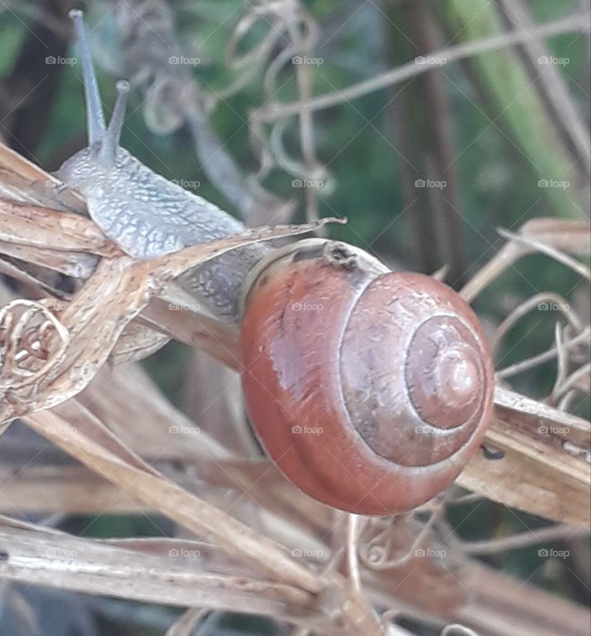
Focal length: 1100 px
will need to grip the snail shell @ (363, 377), how wide is it
2.0 cm
